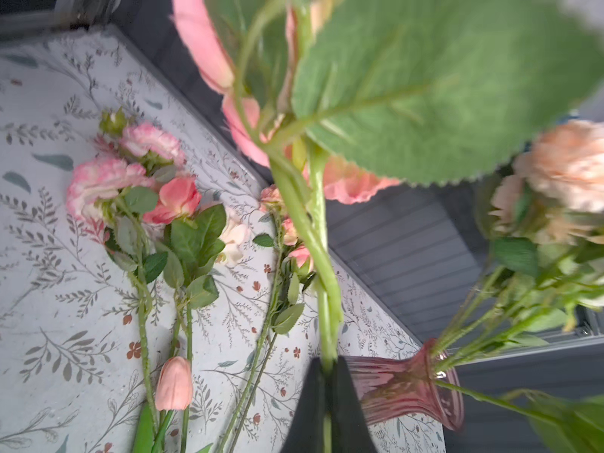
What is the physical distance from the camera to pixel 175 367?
266 mm

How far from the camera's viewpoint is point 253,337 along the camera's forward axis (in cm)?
38.8

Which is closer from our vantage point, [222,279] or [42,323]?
[42,323]

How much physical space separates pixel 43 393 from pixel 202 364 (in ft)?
0.44

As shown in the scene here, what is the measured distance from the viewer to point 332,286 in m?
0.08

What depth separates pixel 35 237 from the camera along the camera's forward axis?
0.27 metres

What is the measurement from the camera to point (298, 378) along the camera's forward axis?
416mm

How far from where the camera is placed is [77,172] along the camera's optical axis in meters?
0.28

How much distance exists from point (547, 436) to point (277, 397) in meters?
0.31

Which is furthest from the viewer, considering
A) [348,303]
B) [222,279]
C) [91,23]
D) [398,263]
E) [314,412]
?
[398,263]

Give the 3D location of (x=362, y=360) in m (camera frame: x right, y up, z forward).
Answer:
(0.094, -0.192, 0.381)

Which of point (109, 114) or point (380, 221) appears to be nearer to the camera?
point (109, 114)

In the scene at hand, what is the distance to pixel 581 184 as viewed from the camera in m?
0.15

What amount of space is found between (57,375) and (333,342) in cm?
28.3

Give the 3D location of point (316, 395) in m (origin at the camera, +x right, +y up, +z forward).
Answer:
(0.004, -0.046, 0.074)

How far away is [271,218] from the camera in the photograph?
51.3 cm

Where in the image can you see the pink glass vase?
(407, 384)

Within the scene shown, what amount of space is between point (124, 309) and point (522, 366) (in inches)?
39.00
